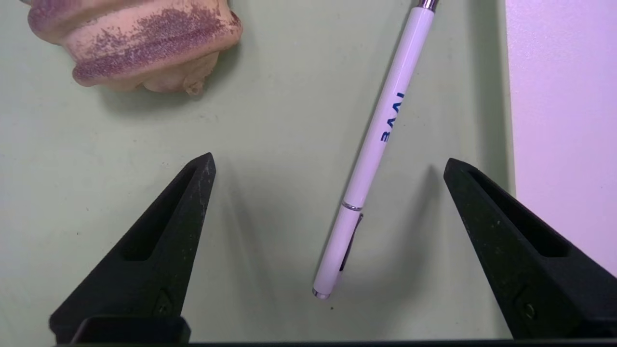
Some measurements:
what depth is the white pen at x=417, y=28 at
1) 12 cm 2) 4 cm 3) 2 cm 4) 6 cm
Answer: 1
